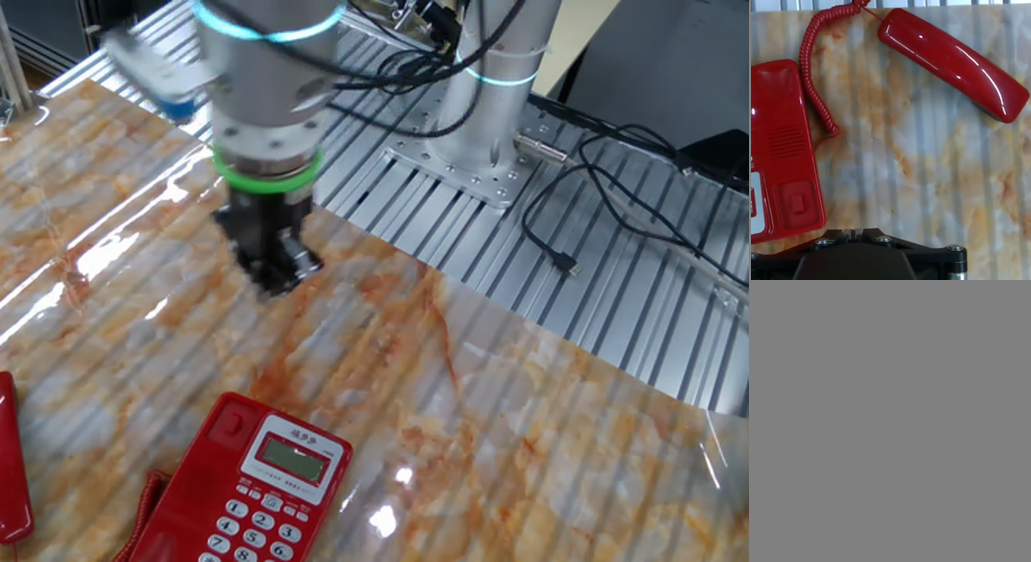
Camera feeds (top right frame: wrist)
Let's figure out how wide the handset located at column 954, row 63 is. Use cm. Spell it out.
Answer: five centimetres
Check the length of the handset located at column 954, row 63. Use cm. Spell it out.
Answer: nineteen centimetres
